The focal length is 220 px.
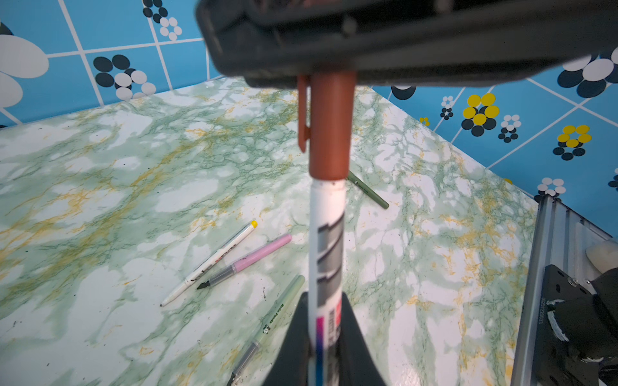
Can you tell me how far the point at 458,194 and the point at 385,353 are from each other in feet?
1.08

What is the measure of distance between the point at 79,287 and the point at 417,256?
1.383ft

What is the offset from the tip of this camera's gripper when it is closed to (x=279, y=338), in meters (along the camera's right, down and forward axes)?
(-0.044, 0.112, 0.143)

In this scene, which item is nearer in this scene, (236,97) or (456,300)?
(456,300)

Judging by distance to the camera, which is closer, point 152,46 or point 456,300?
point 456,300

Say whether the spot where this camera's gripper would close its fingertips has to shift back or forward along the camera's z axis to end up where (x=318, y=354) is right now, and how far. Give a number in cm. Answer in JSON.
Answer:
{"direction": "back", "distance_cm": 3.1}

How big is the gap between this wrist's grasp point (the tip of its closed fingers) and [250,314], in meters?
0.19

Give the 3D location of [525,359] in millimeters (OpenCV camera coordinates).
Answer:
(266, 216, 279)

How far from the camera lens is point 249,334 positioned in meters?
0.24

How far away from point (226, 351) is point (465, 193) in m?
0.48

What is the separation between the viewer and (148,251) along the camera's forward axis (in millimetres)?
262

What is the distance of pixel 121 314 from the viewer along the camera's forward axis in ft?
0.73

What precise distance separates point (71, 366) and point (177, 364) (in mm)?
87

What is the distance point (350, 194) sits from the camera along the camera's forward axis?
38.3cm

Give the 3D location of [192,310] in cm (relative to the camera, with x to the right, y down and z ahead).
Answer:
(-13.9, 13.3, 23.6)

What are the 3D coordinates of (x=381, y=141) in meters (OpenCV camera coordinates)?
(0.143, -0.087, 0.497)

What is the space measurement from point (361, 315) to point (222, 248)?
0.19 m

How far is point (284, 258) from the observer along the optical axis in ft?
0.96

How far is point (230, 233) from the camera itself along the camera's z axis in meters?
0.30

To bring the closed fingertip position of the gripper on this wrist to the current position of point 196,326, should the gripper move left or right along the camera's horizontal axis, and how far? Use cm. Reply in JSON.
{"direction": "left", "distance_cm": 13.1}

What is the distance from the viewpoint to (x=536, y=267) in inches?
14.71

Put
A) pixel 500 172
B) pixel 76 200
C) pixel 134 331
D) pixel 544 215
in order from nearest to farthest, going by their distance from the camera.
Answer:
pixel 134 331 → pixel 76 200 → pixel 544 215 → pixel 500 172

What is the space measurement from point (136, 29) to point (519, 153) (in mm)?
832

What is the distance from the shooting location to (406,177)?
0.44 m

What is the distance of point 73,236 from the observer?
0.835 feet

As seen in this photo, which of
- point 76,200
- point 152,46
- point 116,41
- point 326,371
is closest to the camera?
point 326,371

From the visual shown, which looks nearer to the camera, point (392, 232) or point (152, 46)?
point (392, 232)
